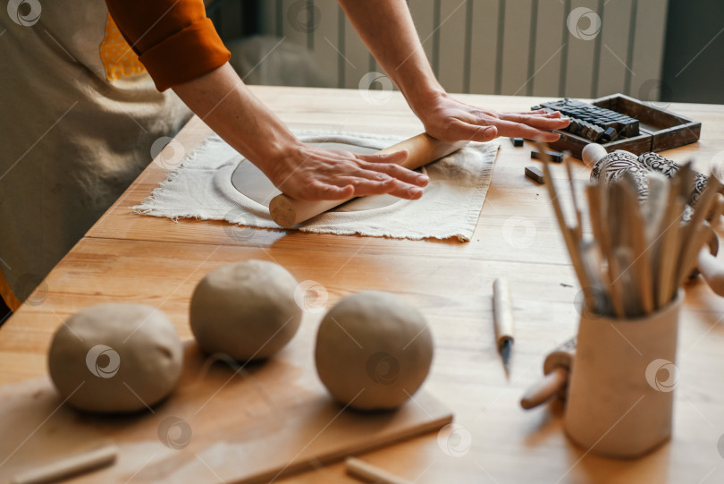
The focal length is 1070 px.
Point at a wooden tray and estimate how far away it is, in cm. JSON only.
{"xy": [650, 128], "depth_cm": 160.1}
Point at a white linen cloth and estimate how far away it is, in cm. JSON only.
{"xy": [392, 219], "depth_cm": 136.4}
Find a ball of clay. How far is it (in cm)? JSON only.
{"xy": [116, 357], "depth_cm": 98.5}
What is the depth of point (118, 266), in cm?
125.3
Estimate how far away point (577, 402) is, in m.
0.974
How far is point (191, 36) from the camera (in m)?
1.320
